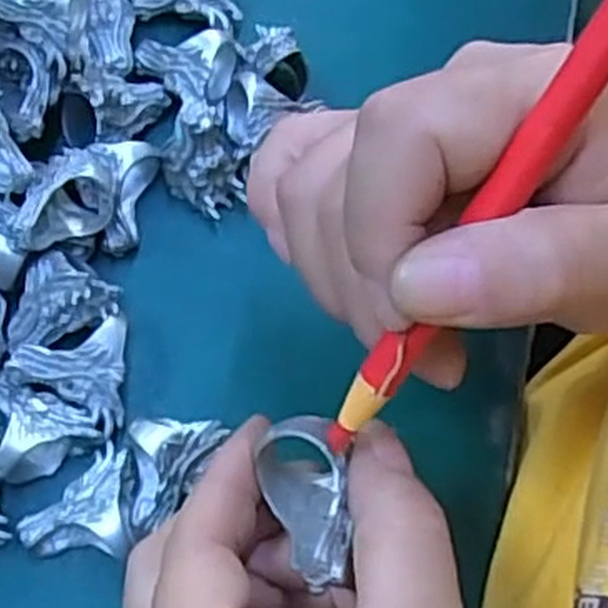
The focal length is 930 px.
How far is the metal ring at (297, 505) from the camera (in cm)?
22.1
